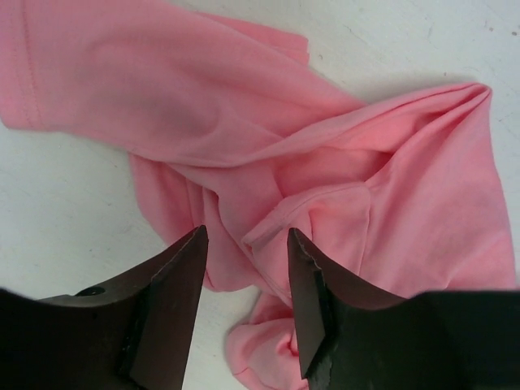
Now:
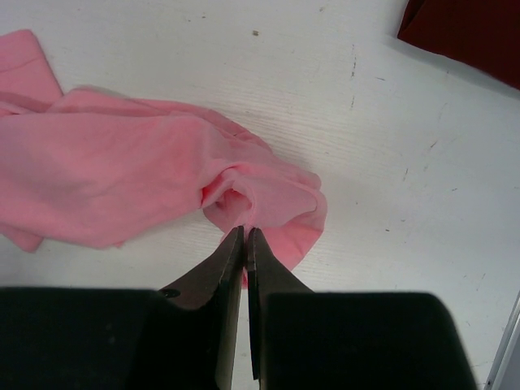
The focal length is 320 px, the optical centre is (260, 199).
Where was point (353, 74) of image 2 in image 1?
out of view
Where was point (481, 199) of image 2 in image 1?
out of view
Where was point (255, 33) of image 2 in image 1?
out of view
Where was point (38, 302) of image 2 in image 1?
on the gripper
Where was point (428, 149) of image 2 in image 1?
out of view
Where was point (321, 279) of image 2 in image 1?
out of view
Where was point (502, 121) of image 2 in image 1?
out of view
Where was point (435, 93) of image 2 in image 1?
out of view
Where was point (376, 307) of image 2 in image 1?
on the gripper
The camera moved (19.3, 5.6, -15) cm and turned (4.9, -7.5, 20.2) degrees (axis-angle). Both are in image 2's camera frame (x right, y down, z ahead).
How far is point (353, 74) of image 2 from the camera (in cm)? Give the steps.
Same point in image 1: out of view, so can't triangulate
Depth by eye ~ 34.5 cm
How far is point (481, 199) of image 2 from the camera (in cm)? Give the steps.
Same point in image 1: out of view, so can't triangulate
Depth by eye ~ 37.7 cm
